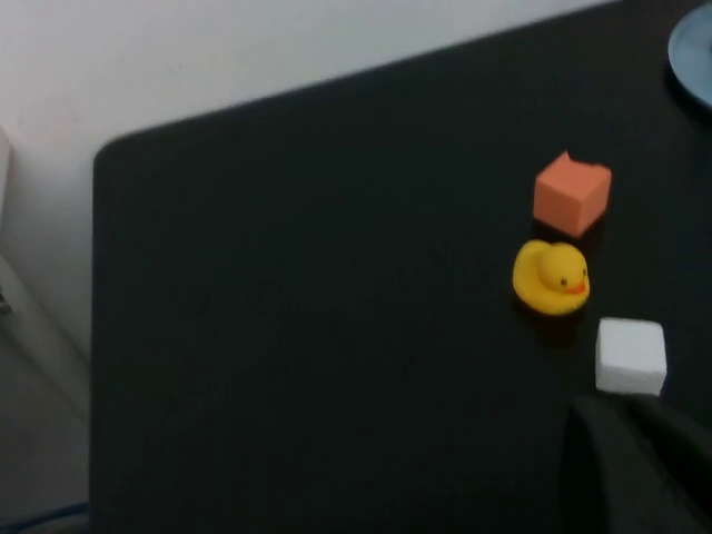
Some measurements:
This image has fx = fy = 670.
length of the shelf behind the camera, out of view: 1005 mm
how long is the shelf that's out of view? 1005 mm
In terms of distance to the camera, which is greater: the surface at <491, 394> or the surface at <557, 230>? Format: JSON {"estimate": "surface at <557, 230>"}
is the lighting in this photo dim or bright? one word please dim
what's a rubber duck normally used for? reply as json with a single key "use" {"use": "bath toy"}
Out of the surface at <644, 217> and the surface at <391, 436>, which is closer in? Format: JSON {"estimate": "surface at <391, 436>"}
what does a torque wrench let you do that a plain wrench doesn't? it lets you tighten a bolt to a specific torque.
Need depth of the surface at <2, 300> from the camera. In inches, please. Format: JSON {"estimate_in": 26}
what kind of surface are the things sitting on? a dark, black tabletop or mat
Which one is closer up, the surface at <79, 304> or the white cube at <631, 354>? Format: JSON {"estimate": "white cube at <631, 354>"}
